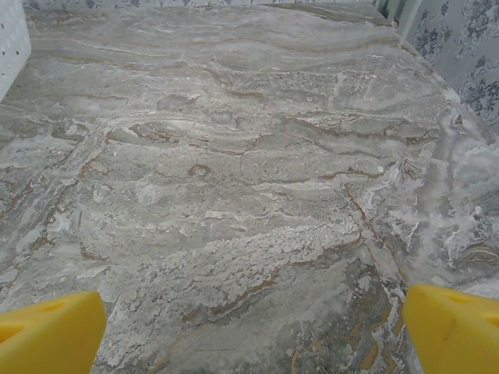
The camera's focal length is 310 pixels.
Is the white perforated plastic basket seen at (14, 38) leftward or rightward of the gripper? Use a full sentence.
Measured against the claw, the white perforated plastic basket lies left.

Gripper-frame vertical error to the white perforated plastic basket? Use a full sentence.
The up/down offset of the white perforated plastic basket from the tool axis, in the gripper's frame, is 7.7 cm up.

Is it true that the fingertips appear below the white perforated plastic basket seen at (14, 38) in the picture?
Yes.

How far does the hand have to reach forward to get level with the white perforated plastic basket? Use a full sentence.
The axial distance from the jaws to the white perforated plastic basket is 20.7 cm.

